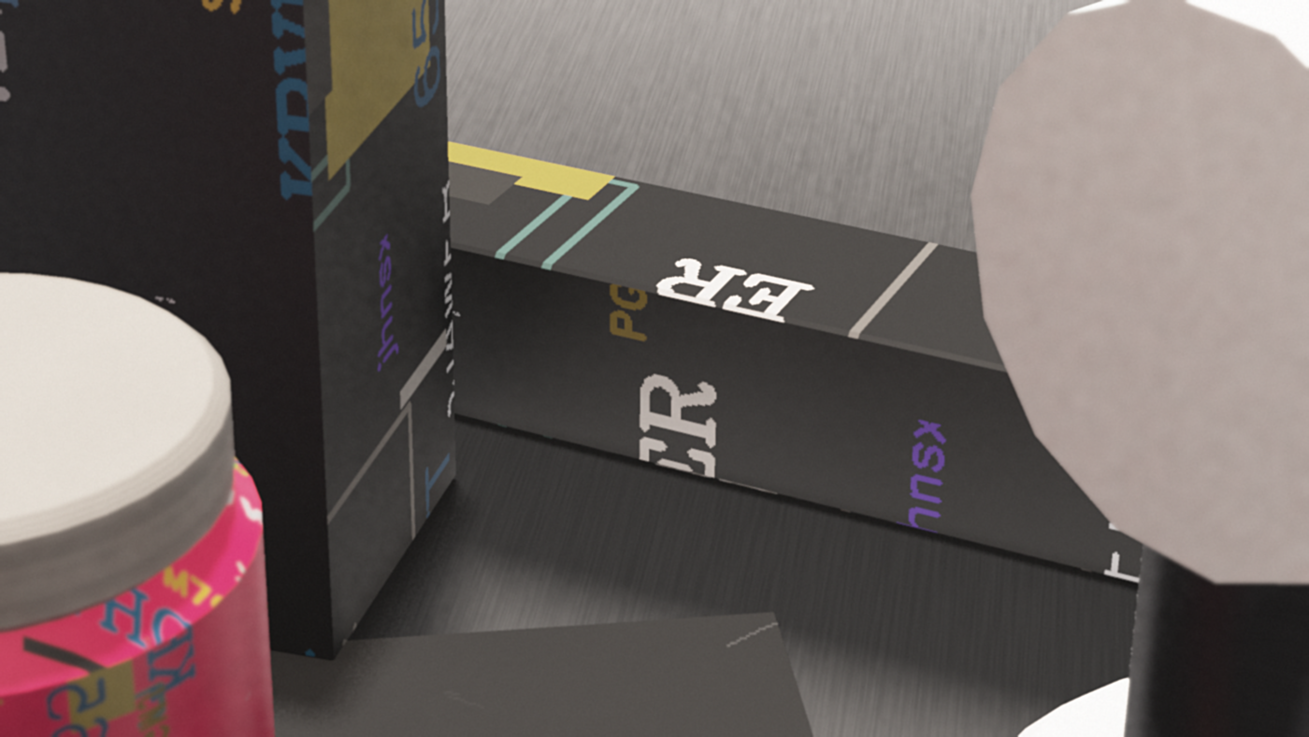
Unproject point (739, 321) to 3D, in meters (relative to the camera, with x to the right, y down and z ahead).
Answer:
(0.015, -0.009, 0.547)

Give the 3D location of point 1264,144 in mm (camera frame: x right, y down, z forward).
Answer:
(67, -25, 331)

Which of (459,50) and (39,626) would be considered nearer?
(39,626)

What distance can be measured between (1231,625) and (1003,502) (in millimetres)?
165

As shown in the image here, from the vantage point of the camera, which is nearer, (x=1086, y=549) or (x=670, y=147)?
(x=1086, y=549)

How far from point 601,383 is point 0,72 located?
14.1cm

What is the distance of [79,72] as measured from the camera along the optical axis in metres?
0.47

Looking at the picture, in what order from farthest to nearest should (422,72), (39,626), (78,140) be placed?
1. (422,72)
2. (78,140)
3. (39,626)

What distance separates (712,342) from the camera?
0.55 m

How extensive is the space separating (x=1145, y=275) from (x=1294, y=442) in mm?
27

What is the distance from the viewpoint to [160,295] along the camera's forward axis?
484mm

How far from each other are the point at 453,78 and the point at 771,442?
209mm

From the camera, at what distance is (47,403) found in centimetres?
35.9

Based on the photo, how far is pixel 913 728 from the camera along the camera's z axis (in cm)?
49.6

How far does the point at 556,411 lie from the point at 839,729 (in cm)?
10.6

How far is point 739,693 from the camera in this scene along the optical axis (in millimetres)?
504

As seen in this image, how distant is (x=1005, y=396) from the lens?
530 mm

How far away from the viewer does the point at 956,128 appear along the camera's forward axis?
0.71 m

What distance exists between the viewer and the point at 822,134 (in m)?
0.71

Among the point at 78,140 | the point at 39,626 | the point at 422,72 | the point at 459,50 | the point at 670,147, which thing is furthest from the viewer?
the point at 459,50

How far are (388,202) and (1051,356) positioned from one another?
0.17m

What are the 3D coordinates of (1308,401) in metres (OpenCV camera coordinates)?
(0.073, 0.004, 0.338)

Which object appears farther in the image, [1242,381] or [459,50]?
[459,50]
